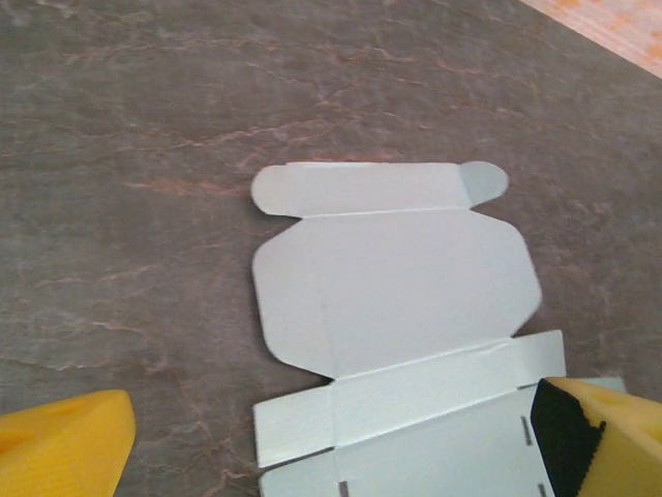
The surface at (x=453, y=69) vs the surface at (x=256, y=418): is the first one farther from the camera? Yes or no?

Yes

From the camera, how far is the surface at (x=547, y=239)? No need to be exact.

The depth is 14 in.

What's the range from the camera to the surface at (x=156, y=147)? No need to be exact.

10 in from the camera.

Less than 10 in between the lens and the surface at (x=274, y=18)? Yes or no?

No

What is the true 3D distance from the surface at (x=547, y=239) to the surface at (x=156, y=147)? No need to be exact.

The distance is about 12 in.

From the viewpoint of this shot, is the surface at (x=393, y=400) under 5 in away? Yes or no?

No

